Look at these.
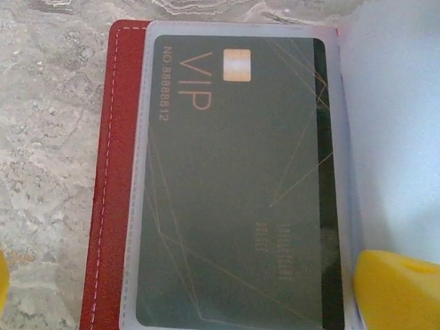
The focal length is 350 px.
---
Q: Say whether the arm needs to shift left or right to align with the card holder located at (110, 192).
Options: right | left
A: left
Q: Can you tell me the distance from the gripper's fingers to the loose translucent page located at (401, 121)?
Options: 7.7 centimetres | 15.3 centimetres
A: 7.7 centimetres
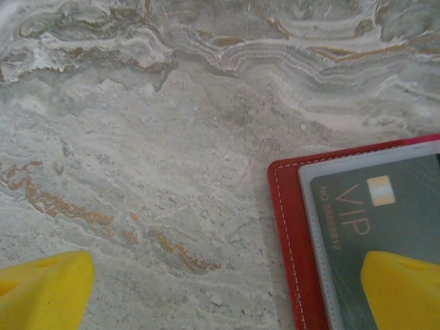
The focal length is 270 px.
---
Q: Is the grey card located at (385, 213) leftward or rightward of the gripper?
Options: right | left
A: right
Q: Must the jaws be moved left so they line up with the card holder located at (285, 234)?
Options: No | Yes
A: No
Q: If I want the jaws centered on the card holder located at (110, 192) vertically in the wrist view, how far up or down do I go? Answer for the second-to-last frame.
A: 1.1 centimetres up
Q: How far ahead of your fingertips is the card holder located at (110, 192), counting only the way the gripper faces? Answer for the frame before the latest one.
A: 2.0 centimetres
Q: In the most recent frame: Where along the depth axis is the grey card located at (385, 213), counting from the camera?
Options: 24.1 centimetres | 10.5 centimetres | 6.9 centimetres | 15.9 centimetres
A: 10.5 centimetres
